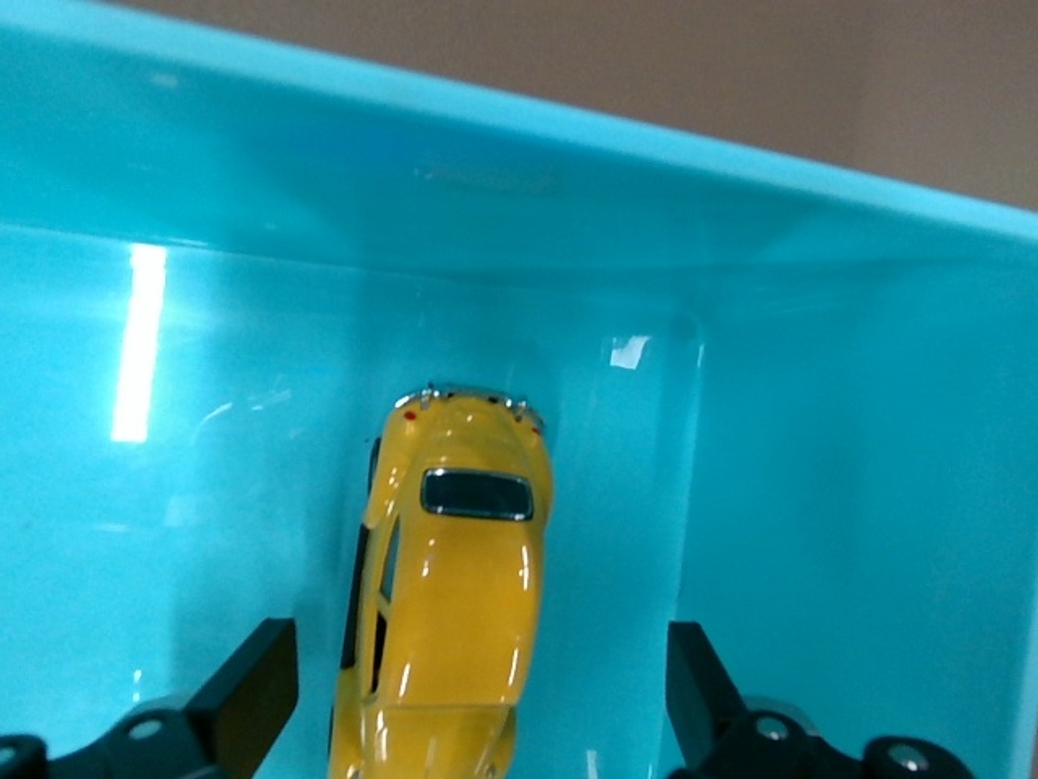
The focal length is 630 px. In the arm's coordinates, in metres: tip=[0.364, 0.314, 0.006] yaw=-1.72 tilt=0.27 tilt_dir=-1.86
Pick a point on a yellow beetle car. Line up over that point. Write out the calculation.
Yellow beetle car: at (445, 601)
Where the gripper would land: (484, 634)
Offset right in the image ≈ -0.013 m
Offset up in the image ≈ 0.021 m
Image right, in the arm's axes = (cos(yaw), sin(yaw)) = (cos(-1.72), sin(-1.72)) = (-0.149, -0.989)
Image up, in the arm's axes = (-sin(yaw), cos(yaw)) = (0.989, -0.149)
Move = offset right × image right + offset up × image up = -0.013 × (-0.149, -0.989) + 0.021 × (0.989, -0.149) = (0.023, 0.010) m
New position = tip + move = (0.364, 0.314) + (0.023, 0.010) = (0.387, 0.324) m
Length of the move = √(0.023² + 0.010²) = 0.025 m
Lined up before the move (within 0.02 m)? 0.025 ≥ 0.02, so no
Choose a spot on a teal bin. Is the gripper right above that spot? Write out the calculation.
Teal bin: at (772, 352)
Where the gripper would land: (484, 634)
Offset right in the image ≈ 0.075 m
Offset up in the image ≈ 0.072 m
Image right, in the arm's axes = (cos(yaw), sin(yaw)) = (cos(-1.72), sin(-1.72)) = (-0.149, -0.989)
Image up, in the arm's axes = (-sin(yaw), cos(yaw)) = (0.989, -0.149)
Move = offset right × image right + offset up × image up = 0.075 × (-0.149, -0.989) + 0.072 × (0.989, -0.149) = (0.060, -0.085) m
New position = tip + move = (0.364, 0.314) + (0.060, -0.085) = (0.424, 0.229) m
Length of the move = √(0.060² + (-0.085)²) = 0.104 m
Lined up (within 0.02 m)? 0.104 ≥ 0.02, so no
